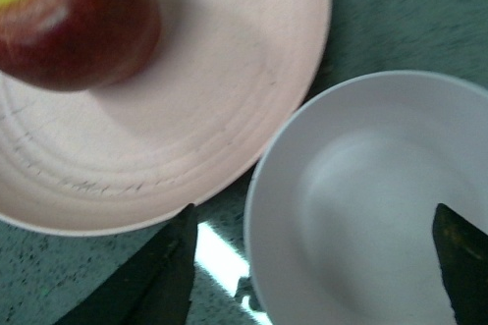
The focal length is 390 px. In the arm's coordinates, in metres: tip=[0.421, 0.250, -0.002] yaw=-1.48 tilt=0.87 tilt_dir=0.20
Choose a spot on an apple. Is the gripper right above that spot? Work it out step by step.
Apple: pixel (61, 11)
Where the gripper would land: (315, 237)
Error right in the picture ≈ -0.093 m
Error up in the picture ≈ 0.077 m
Picture right, in the arm's axes = (cos(yaw), sin(yaw)) = (cos(-1.48), sin(-1.48)) = (0.091, -0.996)
Picture up, in the arm's axes = (-sin(yaw), cos(yaw)) = (0.996, 0.091)
Move = error right × picture right + error up × picture up = -0.093 × (0.091, -0.996) + 0.077 × (0.996, 0.091) = (0.068, 0.100) m
New position = tip + move = (0.421, 0.250) + (0.068, 0.100) = (0.489, 0.350) m
Length of the move = √(0.068² + 0.100²) = 0.121 m
Lined up (within 0.02 m)? 0.121 ≥ 0.02, so no
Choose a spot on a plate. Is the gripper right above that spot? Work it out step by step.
Plate: pixel (351, 181)
Where the gripper would land: (315, 237)
Error right in the picture ≈ 0.017 m
Error up in the picture ≈ 0.027 m
Picture right, in the arm's axes = (cos(yaw), sin(yaw)) = (cos(-1.48), sin(-1.48)) = (0.091, -0.996)
Picture up, in the arm's axes = (-sin(yaw), cos(yaw)) = (0.996, 0.091)
Move = error right × picture right + error up × picture up = 0.017 × (0.091, -0.996) + 0.027 × (0.996, 0.091) = (0.028, -0.014) m
New position = tip + move = (0.421, 0.250) + (0.028, -0.014) = (0.449, 0.236) m
Length of the move = √(0.028² + (-0.014)²) = 0.031 m
Lined up (within 0.02 m)? 0.031 ≥ 0.02, so no
